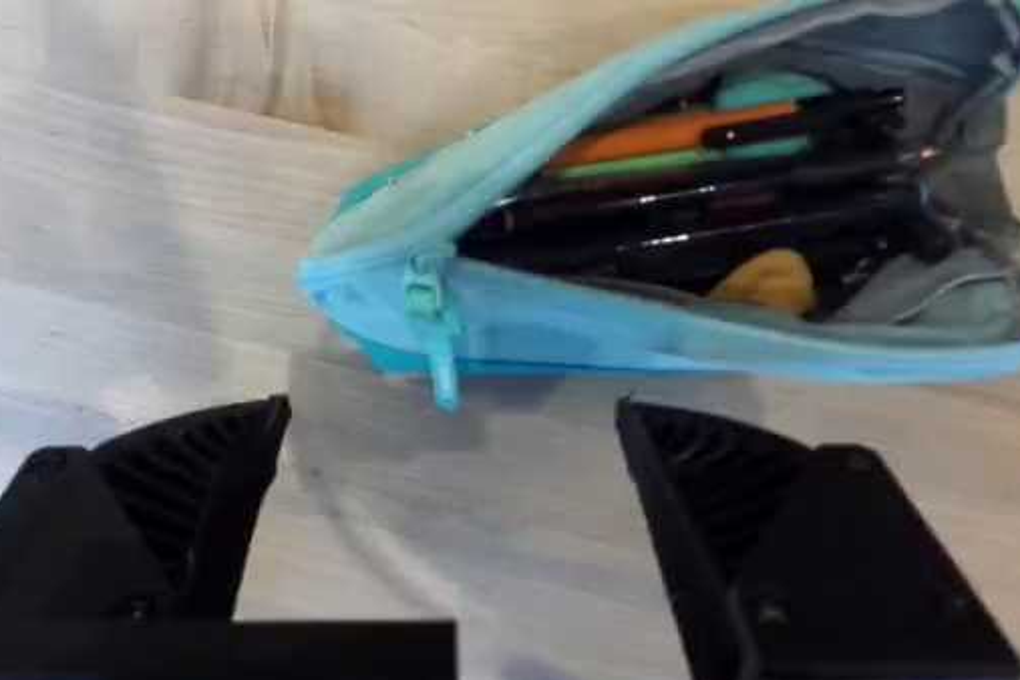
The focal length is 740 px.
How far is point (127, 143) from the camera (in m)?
0.304
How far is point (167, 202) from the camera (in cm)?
30.5
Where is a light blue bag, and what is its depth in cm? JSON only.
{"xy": [447, 314], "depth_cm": 21.3}
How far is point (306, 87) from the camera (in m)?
0.295
